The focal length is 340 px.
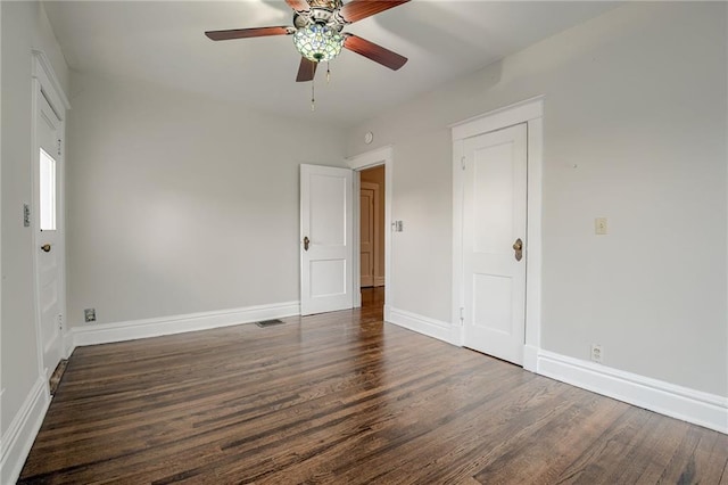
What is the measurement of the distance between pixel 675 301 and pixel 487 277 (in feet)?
4.33

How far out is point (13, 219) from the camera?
1731mm

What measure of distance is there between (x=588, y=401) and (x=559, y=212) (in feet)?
4.40

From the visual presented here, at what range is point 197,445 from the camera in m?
1.81

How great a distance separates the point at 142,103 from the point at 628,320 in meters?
4.69

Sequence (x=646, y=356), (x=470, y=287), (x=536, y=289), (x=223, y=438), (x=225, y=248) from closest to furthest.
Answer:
(x=223, y=438)
(x=646, y=356)
(x=536, y=289)
(x=470, y=287)
(x=225, y=248)

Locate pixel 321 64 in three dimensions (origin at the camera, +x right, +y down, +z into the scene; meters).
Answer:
(-0.38, -1.60, 3.09)

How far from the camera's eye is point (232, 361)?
9.85ft

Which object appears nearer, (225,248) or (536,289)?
(536,289)

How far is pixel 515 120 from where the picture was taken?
290 cm

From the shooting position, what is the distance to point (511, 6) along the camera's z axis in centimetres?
231

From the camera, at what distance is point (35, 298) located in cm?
209

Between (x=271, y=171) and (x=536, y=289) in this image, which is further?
(x=271, y=171)

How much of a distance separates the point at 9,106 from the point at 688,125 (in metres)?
3.73

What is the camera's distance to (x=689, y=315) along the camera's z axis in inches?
81.7

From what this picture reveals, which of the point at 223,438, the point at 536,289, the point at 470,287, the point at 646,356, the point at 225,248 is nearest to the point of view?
the point at 223,438

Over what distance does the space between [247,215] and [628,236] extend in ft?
12.4

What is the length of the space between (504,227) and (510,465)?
1898 millimetres

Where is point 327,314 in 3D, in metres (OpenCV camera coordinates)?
(-0.50, 0.98, 4.67)

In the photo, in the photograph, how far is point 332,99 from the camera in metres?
3.93

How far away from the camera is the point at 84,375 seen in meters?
2.68

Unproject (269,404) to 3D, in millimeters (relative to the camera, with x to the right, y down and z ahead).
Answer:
(-623, 1062, 2254)

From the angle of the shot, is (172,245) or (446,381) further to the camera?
(172,245)
